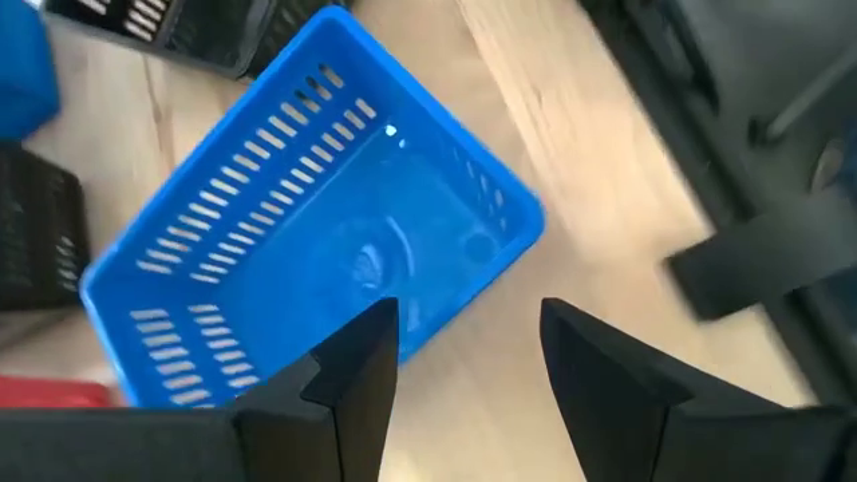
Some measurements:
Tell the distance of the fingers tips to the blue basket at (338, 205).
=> About 11.9 cm
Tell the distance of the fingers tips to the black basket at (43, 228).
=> About 25.5 cm
